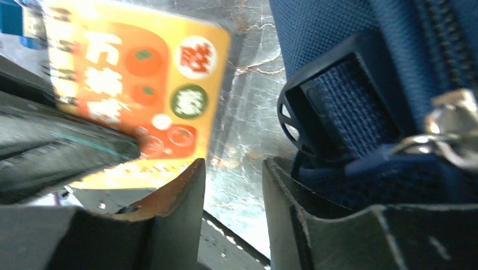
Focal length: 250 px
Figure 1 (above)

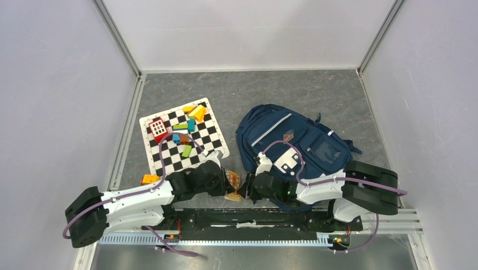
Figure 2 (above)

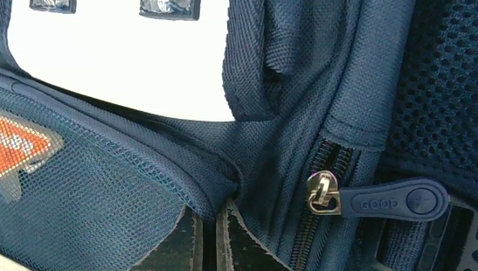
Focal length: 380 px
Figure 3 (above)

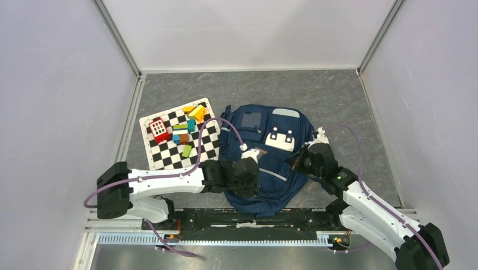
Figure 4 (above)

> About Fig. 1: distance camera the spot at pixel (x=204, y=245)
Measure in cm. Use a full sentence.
In camera coordinates, the spot at pixel (x=204, y=245) has a depth of 20.0 cm.
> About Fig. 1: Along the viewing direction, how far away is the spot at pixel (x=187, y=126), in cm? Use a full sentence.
The distance between the lens and the spot at pixel (x=187, y=126) is 14.7 cm.
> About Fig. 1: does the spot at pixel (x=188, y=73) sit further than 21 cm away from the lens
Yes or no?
no
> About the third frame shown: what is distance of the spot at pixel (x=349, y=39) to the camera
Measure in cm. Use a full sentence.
Judging by eye, the spot at pixel (x=349, y=39) is 12.4 cm from the camera.
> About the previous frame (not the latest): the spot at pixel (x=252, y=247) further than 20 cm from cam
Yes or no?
no
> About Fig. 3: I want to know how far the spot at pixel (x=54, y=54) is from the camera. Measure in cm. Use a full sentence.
The distance from the camera to the spot at pixel (x=54, y=54) is 15.2 cm.
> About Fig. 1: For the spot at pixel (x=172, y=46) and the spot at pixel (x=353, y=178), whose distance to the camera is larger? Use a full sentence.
Between the spot at pixel (x=353, y=178) and the spot at pixel (x=172, y=46), the one that lies farther from the camera is the spot at pixel (x=172, y=46).
